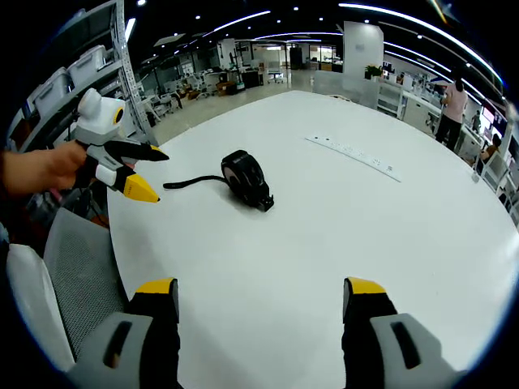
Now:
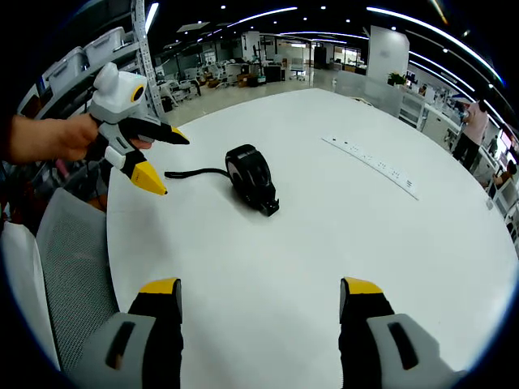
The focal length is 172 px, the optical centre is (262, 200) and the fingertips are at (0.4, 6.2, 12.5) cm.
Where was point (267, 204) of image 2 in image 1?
[263, 201]
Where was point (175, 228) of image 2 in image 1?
[180, 232]
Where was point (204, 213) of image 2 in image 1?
[207, 216]
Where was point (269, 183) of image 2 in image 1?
[263, 182]
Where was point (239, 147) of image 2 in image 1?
[233, 153]
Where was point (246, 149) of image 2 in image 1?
[240, 154]
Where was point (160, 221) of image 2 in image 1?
[164, 228]
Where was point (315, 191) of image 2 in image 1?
[304, 186]
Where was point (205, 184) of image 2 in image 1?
[204, 190]
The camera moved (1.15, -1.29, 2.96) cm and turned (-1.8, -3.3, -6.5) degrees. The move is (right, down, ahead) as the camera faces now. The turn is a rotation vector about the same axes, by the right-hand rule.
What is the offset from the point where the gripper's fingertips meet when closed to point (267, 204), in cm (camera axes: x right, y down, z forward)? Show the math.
Match in image 1: (263, 201)
Lens distortion: small
Corrected for the turn = (263, 201) rotated by (1.8, 3.3, 6.5) degrees = (273, 196)
Parallax in y = 196 - 204 = -8 px, too small to triangulate
Estimated depth ≈ 26.2 cm
Right of the camera = (x - centre x) × depth / focal length = (267 - 262) × 26.2 / 172 = 0.8 cm
Down from the camera = (y - centre y) × depth / focal length = (204 - 200) × 26.2 / 172 = 0.6 cm
From the fingertips = (right, down, depth) - fingertips = (0.8, 0.6, 26.2) - (0.4, 6.2, 12.5) = (0.4, -5.6, 13.7) cm
Is that point where the fingertips would close? no
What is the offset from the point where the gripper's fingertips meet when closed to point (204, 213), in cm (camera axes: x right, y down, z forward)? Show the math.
Match in image 1: (207, 216)
Lens distortion: too large to triangulate
Estimated depth ≈ 27.8 cm
Right of the camera ≈ -9.8 cm
Down from the camera ≈ 2.1 cm
From the fingertips = (right, down, depth) - fingertips = (-9.8, 2.1, 27.8) - (0.4, 6.2, 12.5) = (-10.2, -4.1, 15.3) cm
Is that point where the fingertips would close? no
